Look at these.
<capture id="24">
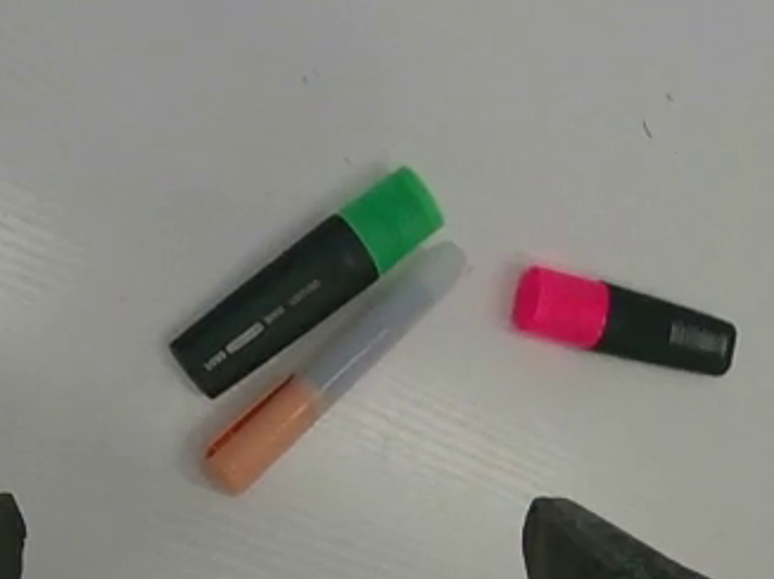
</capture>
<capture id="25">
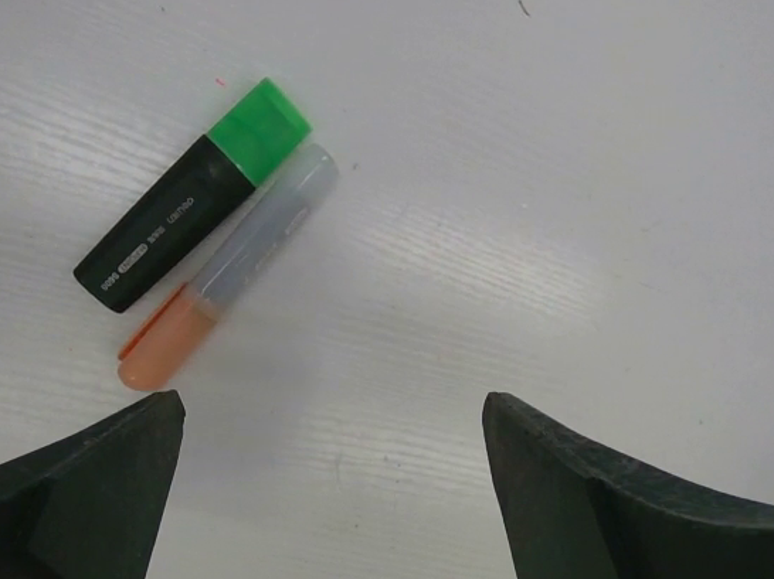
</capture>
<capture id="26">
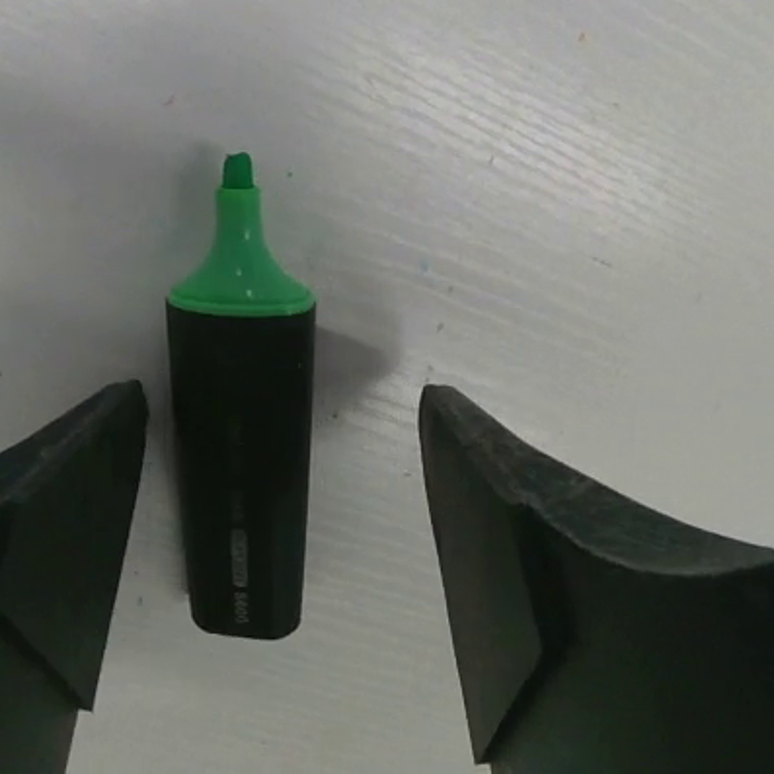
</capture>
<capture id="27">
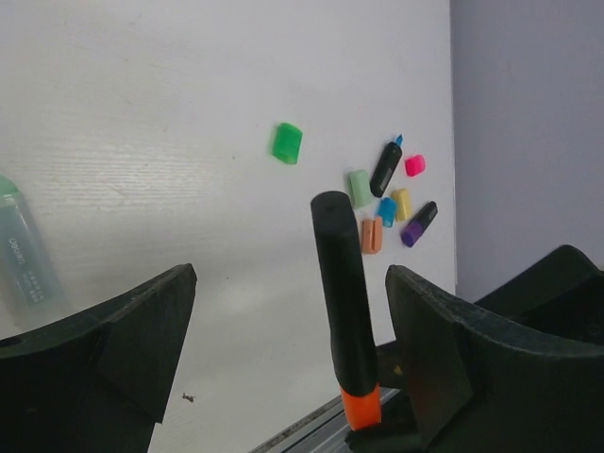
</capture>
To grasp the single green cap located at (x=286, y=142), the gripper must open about 2.4 cm.
